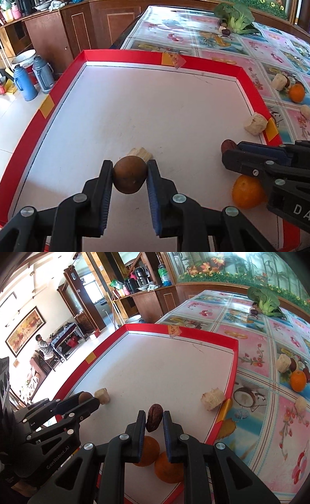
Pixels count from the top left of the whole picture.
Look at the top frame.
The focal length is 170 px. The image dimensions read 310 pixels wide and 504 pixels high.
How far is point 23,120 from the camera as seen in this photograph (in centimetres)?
110.4

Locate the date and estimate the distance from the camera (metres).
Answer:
[228,146], 0.146 metres

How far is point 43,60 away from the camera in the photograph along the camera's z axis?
1.141 metres

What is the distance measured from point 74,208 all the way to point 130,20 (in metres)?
1.349

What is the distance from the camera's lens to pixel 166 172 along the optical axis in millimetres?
143

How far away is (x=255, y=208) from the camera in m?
0.122

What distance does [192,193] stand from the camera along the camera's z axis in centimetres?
13.2

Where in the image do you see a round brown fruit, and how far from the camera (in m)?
[129,175], 0.102 m

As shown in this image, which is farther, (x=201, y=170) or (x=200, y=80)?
(x=200, y=80)

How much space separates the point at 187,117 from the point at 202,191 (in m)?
0.082

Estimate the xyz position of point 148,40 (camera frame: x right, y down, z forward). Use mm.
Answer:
(-10, -173, 324)

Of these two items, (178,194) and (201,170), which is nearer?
(178,194)

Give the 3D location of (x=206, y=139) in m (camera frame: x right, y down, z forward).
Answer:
(0.052, 0.014, 0.170)

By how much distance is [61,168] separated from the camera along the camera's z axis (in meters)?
0.135

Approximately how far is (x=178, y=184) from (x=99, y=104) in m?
0.120

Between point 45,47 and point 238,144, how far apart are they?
1.554 m

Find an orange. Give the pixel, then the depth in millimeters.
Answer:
(248, 192), 112 millimeters

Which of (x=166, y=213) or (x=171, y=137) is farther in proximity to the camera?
(x=171, y=137)

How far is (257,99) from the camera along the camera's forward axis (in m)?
0.195

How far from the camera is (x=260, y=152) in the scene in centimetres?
12.8
